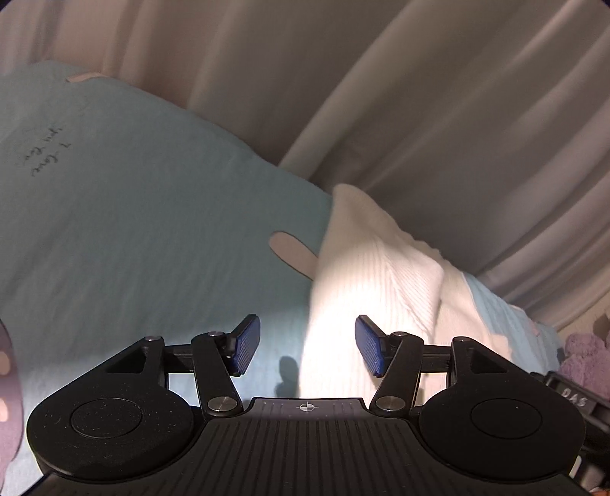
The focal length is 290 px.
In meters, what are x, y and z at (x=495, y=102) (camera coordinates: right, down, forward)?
(0.286, -0.227, 0.322)

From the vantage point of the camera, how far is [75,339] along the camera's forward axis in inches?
5.03

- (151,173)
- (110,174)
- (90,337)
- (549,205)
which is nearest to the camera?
(90,337)

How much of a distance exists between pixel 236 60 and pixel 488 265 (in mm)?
636

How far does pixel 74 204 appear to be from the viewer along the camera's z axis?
18.1 centimetres

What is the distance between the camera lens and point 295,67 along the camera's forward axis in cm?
33.9

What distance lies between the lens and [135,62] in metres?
0.320

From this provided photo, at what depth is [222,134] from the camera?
1.217 feet

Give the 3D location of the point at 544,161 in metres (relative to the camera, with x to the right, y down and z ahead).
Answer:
(0.434, -0.164, 0.368)

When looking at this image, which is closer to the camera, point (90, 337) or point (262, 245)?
point (90, 337)

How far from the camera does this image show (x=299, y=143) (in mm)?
402

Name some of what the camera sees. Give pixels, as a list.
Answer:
- sweater [374, 286]
- purple plush toy [587, 355]

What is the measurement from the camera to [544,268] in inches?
20.34

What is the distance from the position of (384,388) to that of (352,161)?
0.420 metres

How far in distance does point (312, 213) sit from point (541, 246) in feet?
1.769

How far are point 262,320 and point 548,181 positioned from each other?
55.9 centimetres

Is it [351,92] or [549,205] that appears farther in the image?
[549,205]

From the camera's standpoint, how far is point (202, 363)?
0.260 ft
